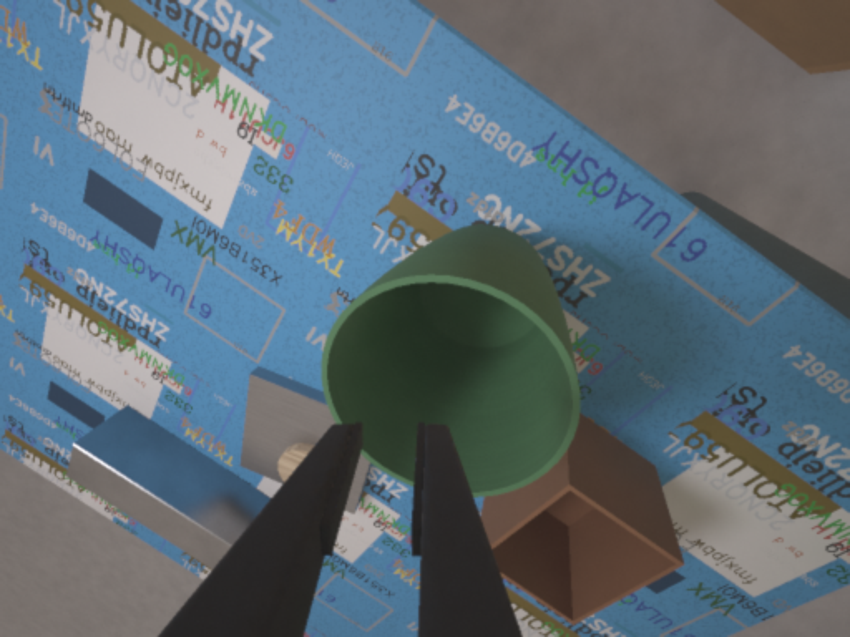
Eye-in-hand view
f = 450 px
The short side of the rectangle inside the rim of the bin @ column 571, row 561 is 2.4 in.
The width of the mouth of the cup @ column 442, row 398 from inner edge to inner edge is 3.3 in.
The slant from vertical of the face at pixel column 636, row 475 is 0 deg.
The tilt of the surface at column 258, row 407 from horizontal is 0 deg.
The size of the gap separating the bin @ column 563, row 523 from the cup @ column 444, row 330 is 1.6 in.
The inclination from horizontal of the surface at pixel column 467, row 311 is 0 deg.
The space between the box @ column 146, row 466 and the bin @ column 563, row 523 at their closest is 6.6 in.
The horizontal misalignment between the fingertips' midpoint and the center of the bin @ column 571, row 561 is 5.7 in.
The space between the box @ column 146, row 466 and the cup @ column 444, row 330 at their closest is 8.2 in.
